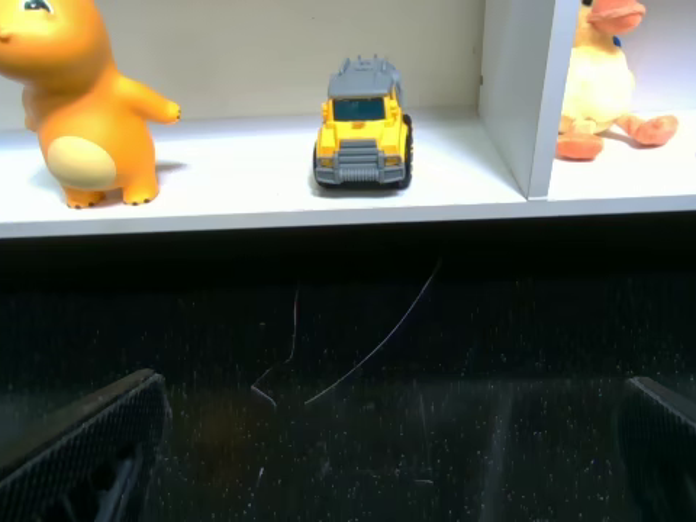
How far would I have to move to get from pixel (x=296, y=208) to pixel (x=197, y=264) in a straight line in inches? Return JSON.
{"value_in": 6.7}

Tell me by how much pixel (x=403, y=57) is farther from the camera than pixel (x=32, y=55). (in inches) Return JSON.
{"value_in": 6.7}

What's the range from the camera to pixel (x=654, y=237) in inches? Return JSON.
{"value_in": 16.6}

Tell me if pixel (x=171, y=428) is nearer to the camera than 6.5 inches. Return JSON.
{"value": false}

